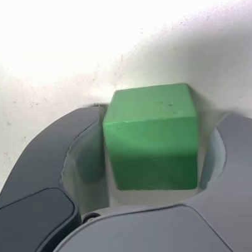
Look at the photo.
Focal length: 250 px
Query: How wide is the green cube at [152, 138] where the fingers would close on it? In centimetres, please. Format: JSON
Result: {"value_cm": 3.9}
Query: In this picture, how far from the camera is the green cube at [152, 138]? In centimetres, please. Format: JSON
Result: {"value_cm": 10.3}
